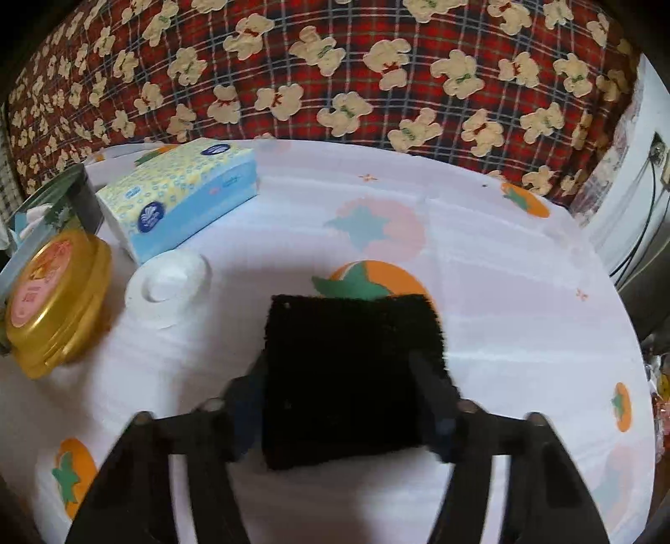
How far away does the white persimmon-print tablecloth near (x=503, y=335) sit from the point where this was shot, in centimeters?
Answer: 14.8
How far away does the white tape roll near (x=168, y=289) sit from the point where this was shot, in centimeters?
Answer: 14.7
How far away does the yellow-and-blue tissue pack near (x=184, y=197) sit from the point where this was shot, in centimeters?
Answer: 15.7
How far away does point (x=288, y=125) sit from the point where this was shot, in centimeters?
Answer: 32.7
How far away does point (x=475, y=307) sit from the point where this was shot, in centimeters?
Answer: 16.1
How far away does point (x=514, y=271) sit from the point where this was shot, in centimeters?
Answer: 19.2
